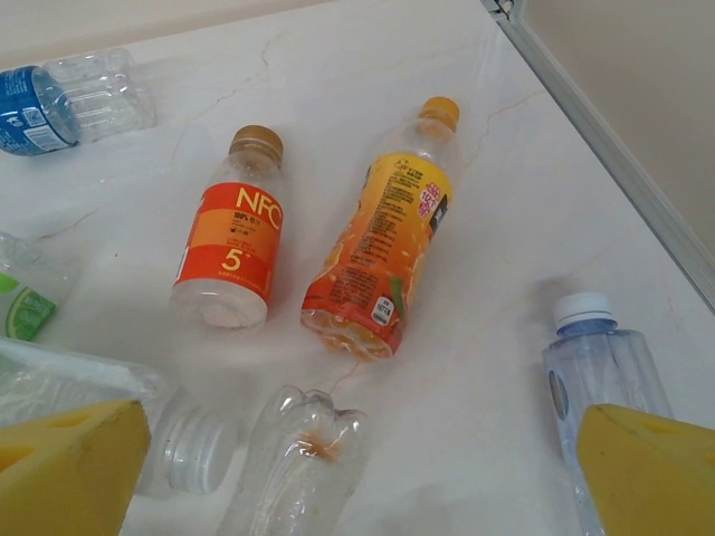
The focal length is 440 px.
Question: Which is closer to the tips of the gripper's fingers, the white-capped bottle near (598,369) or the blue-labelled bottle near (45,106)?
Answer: The white-capped bottle.

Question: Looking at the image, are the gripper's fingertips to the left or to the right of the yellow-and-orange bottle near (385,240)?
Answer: Left.

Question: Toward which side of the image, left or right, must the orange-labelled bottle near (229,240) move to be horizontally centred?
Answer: Right.

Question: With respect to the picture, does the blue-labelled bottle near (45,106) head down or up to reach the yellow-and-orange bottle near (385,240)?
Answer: Down.

